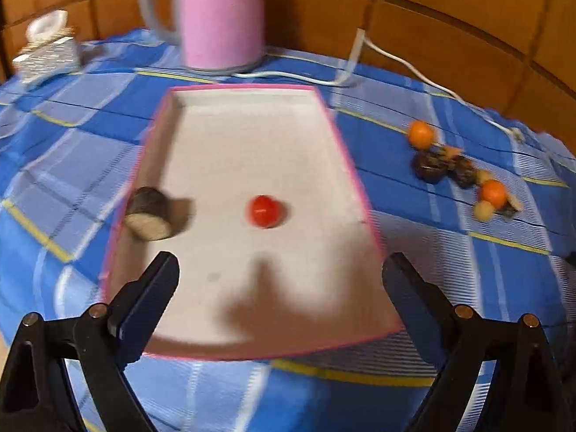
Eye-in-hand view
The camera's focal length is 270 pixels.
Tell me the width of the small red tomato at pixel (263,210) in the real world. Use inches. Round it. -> Looks like 1 in.
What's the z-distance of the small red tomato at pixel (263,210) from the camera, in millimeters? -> I'd estimate 201 mm.
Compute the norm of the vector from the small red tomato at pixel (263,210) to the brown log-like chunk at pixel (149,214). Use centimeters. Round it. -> About 8 cm apart.
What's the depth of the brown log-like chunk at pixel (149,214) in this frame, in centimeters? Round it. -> Maybe 18 cm.
